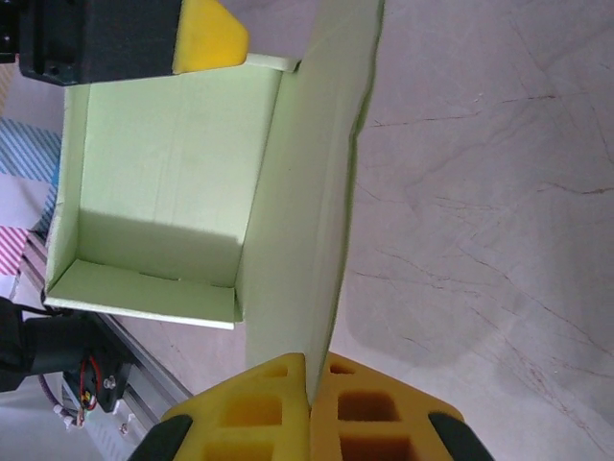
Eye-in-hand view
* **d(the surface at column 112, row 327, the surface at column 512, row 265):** 41 cm
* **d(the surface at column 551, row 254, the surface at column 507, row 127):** 7 cm
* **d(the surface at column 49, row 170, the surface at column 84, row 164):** 56 cm
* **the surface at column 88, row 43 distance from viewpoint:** 14 cm
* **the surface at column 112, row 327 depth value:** 43 cm
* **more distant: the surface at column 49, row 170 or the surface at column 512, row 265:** The surface at column 49, row 170
